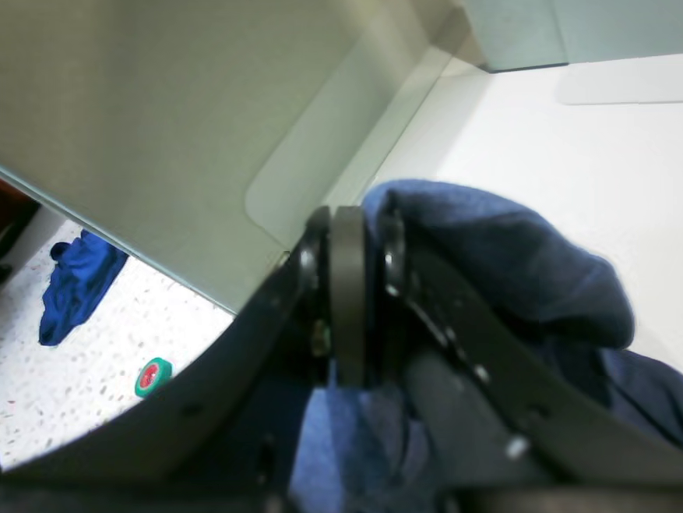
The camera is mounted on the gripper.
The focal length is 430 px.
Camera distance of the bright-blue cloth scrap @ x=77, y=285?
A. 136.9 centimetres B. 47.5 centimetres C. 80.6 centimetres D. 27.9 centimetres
C. 80.6 centimetres
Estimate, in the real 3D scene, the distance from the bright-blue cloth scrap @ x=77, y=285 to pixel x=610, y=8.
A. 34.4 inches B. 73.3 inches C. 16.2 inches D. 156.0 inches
A. 34.4 inches
